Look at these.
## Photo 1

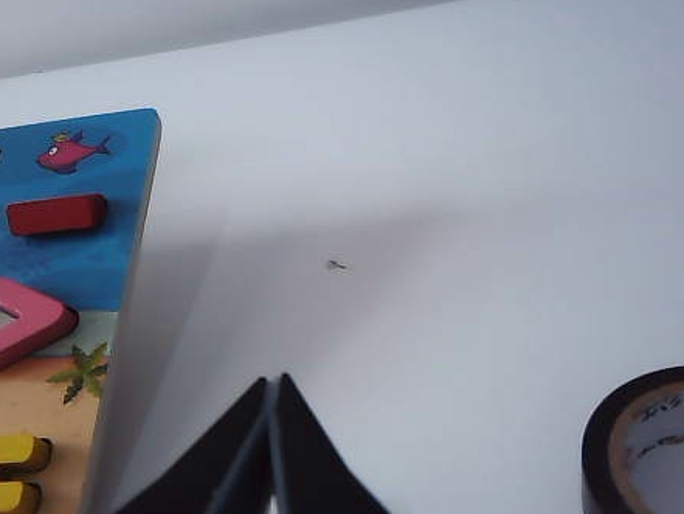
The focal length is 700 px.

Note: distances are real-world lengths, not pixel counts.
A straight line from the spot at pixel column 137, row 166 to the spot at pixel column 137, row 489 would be 11.8 centimetres long.
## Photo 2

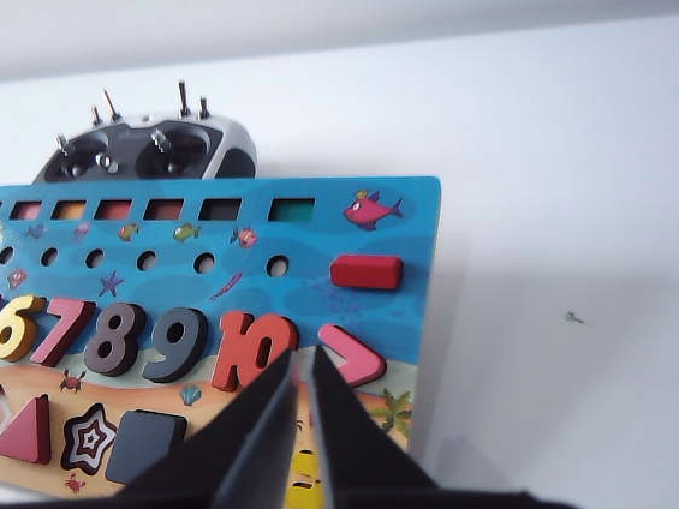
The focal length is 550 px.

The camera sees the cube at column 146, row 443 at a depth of 25.5 centimetres.
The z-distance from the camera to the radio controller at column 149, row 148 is 38.4 centimetres.
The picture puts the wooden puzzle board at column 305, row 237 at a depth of 28.0 centimetres.
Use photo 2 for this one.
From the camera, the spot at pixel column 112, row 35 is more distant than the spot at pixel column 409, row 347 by 40.2 centimetres.
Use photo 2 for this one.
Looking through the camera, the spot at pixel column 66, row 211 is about 35.4 centimetres away.
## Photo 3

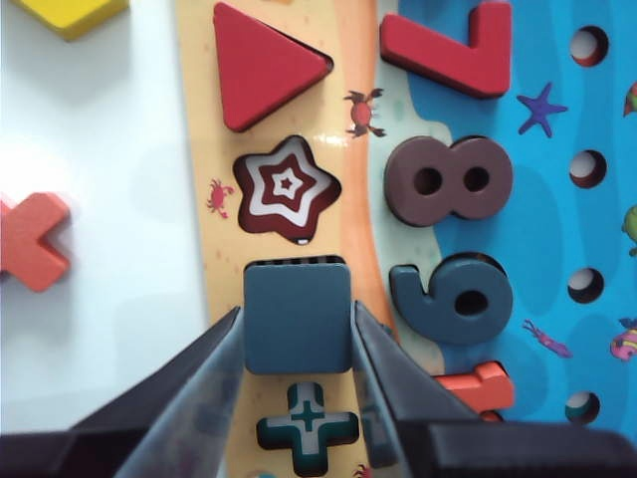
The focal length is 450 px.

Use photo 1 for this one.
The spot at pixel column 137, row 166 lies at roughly 26.3 centimetres from the camera.
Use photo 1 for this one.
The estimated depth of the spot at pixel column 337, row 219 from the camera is 30.8 centimetres.
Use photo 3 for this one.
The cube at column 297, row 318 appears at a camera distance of 13.1 centimetres.
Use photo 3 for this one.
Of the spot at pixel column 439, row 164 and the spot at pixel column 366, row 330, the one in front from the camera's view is the spot at pixel column 366, row 330.
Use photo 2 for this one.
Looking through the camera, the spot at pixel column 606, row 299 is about 27.1 centimetres away.
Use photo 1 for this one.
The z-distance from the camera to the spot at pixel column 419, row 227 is 29.1 centimetres.
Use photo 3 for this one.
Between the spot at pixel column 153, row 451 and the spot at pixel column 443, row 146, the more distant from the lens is the spot at pixel column 443, row 146.
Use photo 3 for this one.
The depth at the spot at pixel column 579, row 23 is 14.0 centimetres.
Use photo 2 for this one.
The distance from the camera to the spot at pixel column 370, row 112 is 45.1 centimetres.
